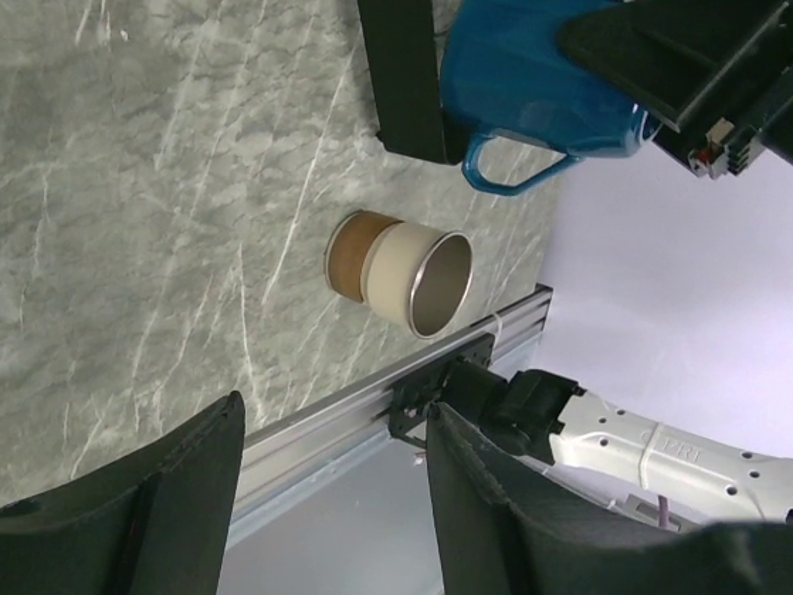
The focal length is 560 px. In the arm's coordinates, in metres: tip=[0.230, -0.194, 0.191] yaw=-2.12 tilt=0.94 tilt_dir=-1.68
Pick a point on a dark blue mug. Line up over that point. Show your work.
Dark blue mug: pixel (511, 85)
Spot straight below the gripper: (34, 252)
Gap right in the picture: about 0.211 m
Gap up in the picture: about 0.061 m
Picture right, in the arm's axes = (cos(yaw), sin(yaw)) = (cos(-2.12), sin(-2.12)) = (-0.522, -0.853)
Picture up, in the arm's axes = (-sin(yaw), cos(yaw)) = (0.853, -0.522)
Move = gap right * picture right + gap up * picture up = 0.211 * (-0.522, -0.853) + 0.061 * (0.853, -0.522) = (-0.058, -0.212) m
New position = tip + move = (0.230, -0.194) + (-0.058, -0.212) = (0.172, -0.406) m
Distance to move = sqrt((-0.058)^2 + (-0.212)^2) = 0.220 m
Lined up before moving (within 0.02 m)? 0.220 >= 0.02, so no
